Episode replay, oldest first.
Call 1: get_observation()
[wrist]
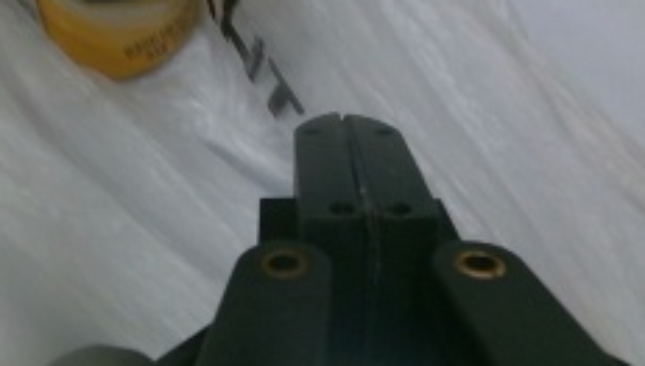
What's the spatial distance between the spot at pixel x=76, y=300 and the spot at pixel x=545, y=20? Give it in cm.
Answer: 18.2
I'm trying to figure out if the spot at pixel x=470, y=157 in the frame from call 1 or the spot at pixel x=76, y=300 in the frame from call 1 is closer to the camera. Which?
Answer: spot at pixel x=76, y=300 in the frame from call 1
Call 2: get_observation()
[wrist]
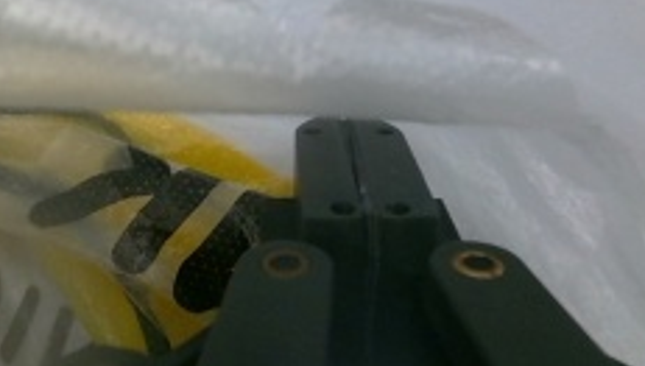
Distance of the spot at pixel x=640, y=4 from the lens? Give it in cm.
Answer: 13.1
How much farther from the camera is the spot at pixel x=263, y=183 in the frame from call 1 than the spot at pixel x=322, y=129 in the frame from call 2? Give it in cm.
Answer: 7.8
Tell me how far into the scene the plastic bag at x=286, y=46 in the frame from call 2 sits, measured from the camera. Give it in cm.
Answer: 11.0
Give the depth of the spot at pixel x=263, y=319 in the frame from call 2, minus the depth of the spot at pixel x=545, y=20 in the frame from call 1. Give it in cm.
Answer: -15.7
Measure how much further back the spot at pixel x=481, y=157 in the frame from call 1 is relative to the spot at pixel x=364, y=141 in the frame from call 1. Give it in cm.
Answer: 8.9
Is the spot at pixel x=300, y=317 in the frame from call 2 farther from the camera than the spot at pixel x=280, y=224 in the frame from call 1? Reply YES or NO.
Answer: NO
